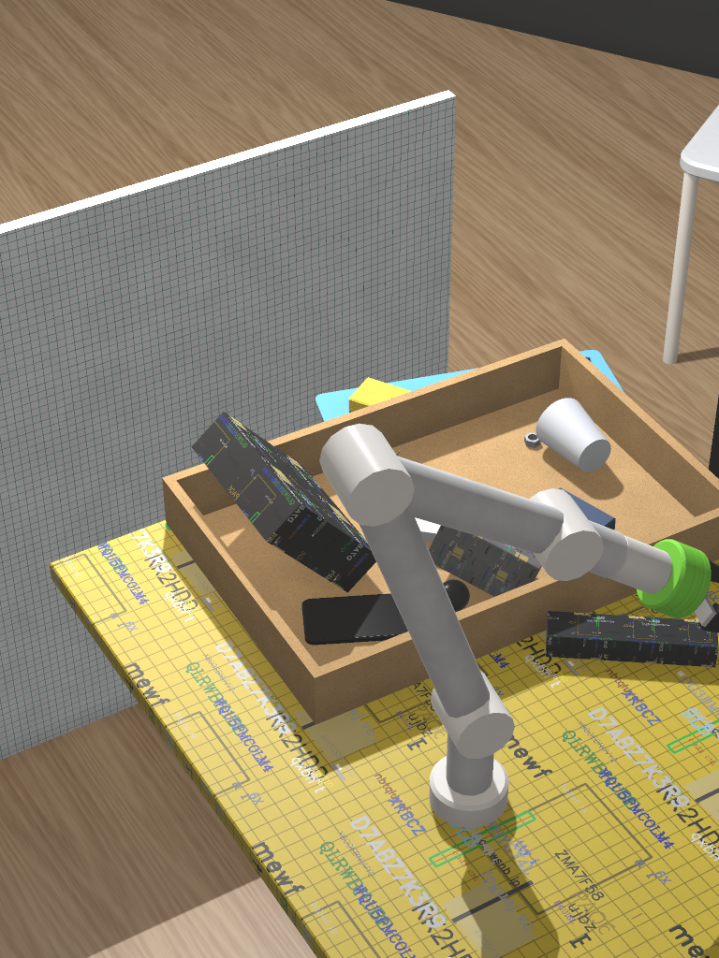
relative depth the point at [687, 347] wrt the box at [285, 502]: 1.67 metres.
the ball at [457, 593] depth value: 2.38 metres.
the phone at [351, 619] camera distance: 2.38 metres.
proximity winner the point at [473, 484] vs the point at [216, 492]: The point at [473, 484].
distance between the phone at [351, 619] and the ball at [457, 593]: 0.13 metres.
